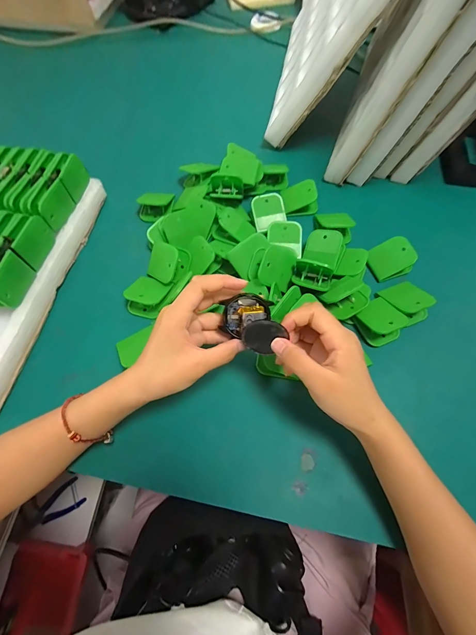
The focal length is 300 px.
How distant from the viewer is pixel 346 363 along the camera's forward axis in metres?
0.241

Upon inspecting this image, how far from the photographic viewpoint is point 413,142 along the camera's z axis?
0.422 meters

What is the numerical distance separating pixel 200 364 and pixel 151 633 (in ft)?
0.815

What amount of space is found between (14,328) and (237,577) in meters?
0.396

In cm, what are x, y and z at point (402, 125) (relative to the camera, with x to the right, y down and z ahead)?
(21.1, -24.6, 37.9)

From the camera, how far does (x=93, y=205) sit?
439 millimetres

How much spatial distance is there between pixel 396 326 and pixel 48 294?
0.425 m

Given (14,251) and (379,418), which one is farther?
(14,251)

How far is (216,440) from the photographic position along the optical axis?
1.070 feet

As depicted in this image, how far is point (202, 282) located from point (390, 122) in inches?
13.33

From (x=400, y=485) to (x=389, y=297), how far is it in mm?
213

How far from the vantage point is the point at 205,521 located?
0.383 metres

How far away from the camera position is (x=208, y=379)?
1.125 ft

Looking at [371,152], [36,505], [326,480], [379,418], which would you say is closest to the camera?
[379,418]

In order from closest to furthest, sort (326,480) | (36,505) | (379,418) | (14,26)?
(379,418)
(326,480)
(36,505)
(14,26)

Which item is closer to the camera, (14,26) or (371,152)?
(371,152)

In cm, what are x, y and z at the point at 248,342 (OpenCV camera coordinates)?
(0.9, 2.3, 27.6)

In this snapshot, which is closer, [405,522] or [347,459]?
[405,522]

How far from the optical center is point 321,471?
0.989 feet

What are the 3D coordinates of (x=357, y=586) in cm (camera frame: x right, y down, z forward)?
(16.3, 36.9, 40.6)

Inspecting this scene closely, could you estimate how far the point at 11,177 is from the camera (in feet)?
1.258

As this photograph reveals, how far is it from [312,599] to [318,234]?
0.483 metres

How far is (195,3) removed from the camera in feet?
2.354
